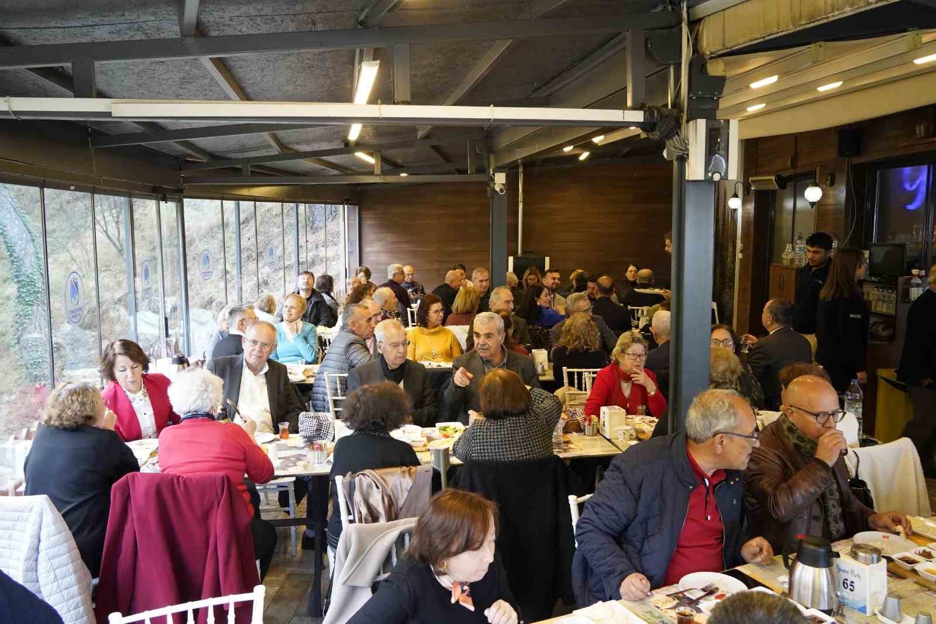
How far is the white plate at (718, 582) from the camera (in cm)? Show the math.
Edges: (679, 581), (747, 588)
True size ≈ 24.7 cm
Apparent size = √((747 - 679)² + (588 - 581)²) = 68 px
Focal length ≈ 730 px
Depth = focal length × true size / apparent size = 730 × 24.7 / 68 = 265.2 cm
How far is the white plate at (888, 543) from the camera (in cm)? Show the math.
Edges: (853, 536), (914, 549)
True size ≈ 25.6 cm
Apparent size = √((914 - 853)² + (549 - 536)²) = 62 px
Depth = focal length × true size / apparent size = 730 × 25.6 / 62 = 301.4 cm
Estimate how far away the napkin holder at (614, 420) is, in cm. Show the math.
Edges: (612, 405), (612, 439)
True size ≈ 21.1 cm
Apparent size = 439 - 405 = 34 px
Depth = focal length × true size / apparent size = 730 × 21.1 / 34 = 453.0 cm
